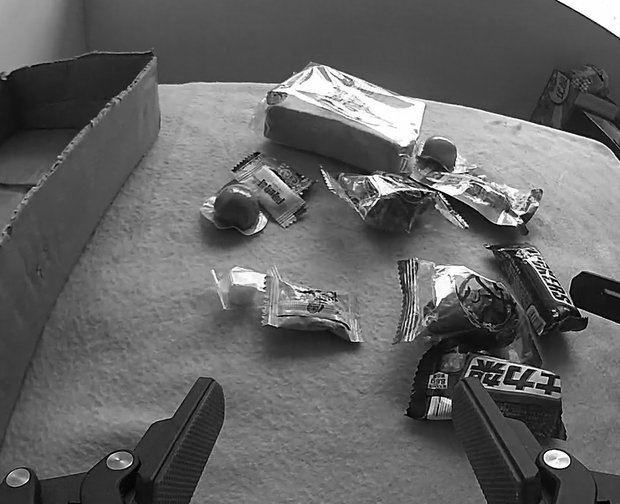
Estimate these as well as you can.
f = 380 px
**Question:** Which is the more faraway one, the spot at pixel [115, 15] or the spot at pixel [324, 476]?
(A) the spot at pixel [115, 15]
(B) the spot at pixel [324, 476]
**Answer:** (A) the spot at pixel [115, 15]

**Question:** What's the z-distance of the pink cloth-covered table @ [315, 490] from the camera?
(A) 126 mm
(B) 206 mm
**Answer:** (A) 126 mm

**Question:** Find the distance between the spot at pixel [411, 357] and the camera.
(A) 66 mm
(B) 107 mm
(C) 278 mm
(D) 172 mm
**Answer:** (D) 172 mm

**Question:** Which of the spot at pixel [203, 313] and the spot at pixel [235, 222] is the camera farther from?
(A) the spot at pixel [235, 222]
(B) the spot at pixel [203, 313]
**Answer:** (A) the spot at pixel [235, 222]

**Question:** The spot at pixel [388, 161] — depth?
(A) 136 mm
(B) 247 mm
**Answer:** (B) 247 mm

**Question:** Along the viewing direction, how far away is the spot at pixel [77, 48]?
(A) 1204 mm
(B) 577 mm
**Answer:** (B) 577 mm

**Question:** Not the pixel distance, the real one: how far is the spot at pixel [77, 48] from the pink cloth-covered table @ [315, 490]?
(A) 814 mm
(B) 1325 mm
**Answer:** (A) 814 mm

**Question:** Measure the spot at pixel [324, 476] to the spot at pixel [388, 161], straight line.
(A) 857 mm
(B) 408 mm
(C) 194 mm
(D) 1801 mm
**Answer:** (C) 194 mm

